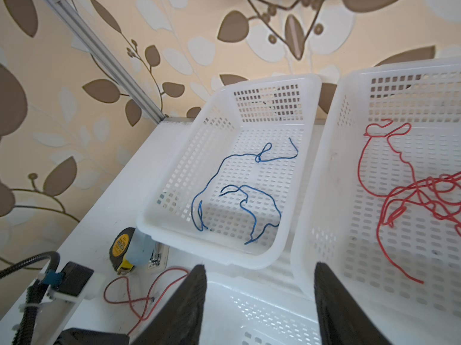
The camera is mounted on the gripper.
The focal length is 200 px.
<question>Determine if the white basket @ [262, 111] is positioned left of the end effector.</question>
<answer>No.</answer>
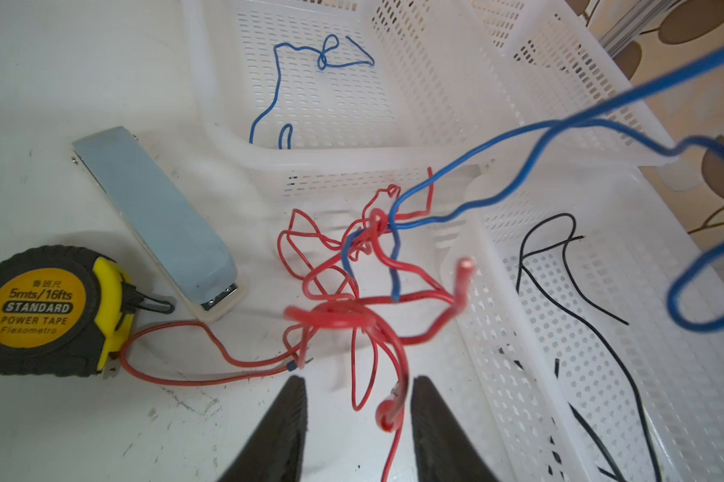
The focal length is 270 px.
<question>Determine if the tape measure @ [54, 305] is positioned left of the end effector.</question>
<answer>Yes.</answer>
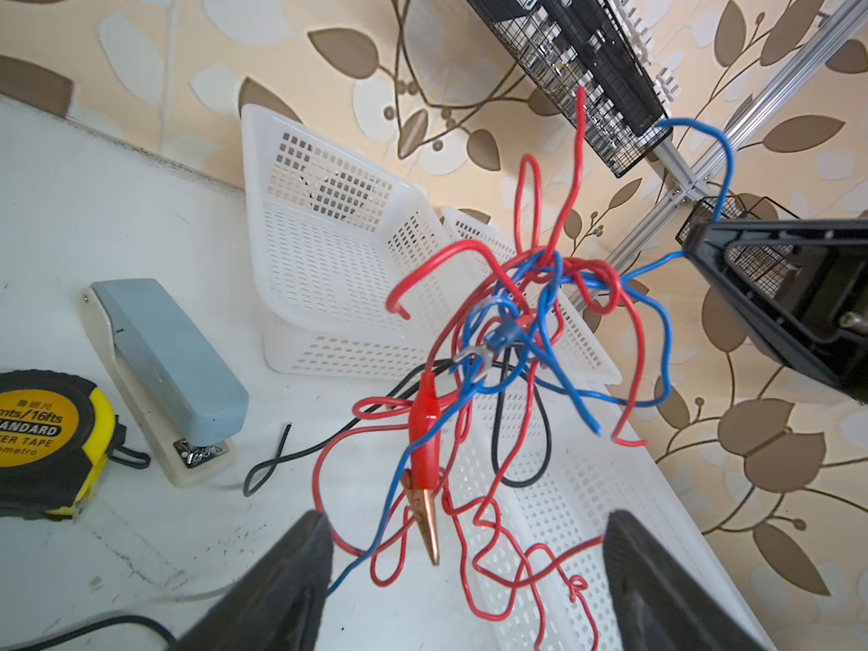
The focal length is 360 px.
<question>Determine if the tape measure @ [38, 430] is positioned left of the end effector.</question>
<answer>Yes.</answer>
